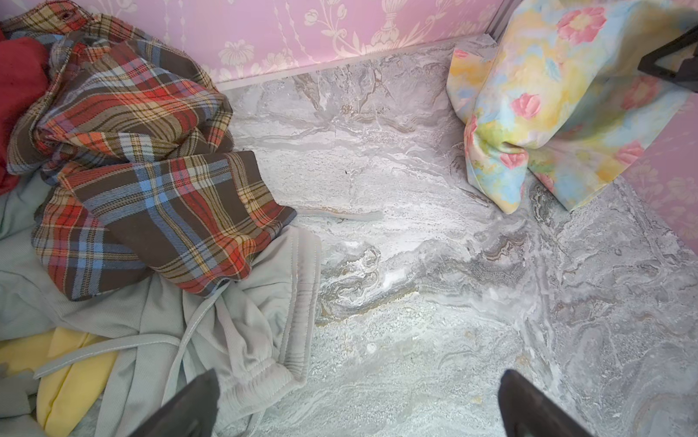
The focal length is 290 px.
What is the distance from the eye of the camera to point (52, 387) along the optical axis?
0.239 metres

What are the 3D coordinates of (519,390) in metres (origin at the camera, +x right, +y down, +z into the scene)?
(0.049, 0.046, 0.081)

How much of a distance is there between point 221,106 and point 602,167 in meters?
0.509

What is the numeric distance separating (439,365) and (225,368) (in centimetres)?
22.1

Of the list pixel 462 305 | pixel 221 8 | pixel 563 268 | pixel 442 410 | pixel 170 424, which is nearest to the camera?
pixel 170 424

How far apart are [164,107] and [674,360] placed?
0.672 meters

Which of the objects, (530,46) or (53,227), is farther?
(530,46)

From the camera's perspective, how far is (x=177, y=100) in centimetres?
27.8

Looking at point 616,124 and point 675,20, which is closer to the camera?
point 675,20

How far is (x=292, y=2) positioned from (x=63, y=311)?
43.1cm

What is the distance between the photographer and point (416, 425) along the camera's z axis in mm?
292

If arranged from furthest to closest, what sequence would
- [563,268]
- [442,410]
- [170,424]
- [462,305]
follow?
1. [563,268]
2. [462,305]
3. [442,410]
4. [170,424]

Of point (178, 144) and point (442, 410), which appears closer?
point (178, 144)

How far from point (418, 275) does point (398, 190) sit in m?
0.118

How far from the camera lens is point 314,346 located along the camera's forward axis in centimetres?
30.8

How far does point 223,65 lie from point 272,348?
391mm

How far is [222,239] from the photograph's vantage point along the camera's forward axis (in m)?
0.274

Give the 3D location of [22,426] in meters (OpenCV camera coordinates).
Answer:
(-0.237, 0.142, 0.219)

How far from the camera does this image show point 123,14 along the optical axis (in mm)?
343

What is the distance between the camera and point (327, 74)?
493mm

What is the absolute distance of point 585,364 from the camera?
352 millimetres

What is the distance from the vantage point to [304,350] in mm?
294

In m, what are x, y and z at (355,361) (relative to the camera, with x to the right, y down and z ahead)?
(0.008, 0.142, 0.309)
